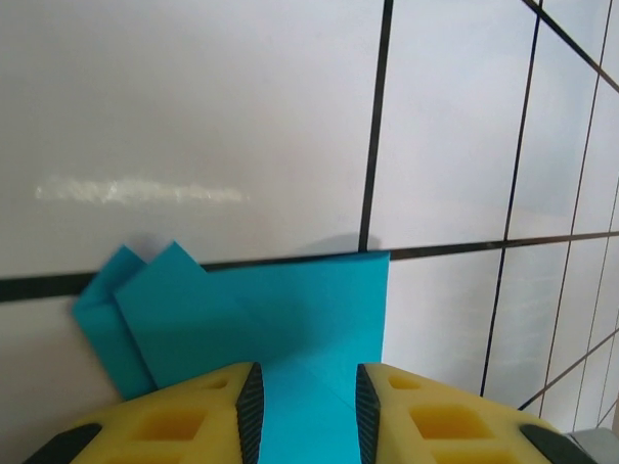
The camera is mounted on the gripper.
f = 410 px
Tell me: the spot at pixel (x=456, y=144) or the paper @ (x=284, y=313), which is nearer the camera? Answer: the paper @ (x=284, y=313)
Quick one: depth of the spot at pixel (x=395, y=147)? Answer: roughly 119 mm
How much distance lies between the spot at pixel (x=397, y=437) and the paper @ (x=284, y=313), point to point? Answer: roughly 44 mm
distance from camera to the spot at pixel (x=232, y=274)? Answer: roughly 87 mm
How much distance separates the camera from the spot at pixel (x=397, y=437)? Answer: roughly 60 mm
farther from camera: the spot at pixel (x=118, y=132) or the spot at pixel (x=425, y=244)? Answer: the spot at pixel (x=425, y=244)
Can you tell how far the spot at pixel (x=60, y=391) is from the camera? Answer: roughly 68 mm
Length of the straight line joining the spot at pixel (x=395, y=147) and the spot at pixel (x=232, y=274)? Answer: roughly 63 mm
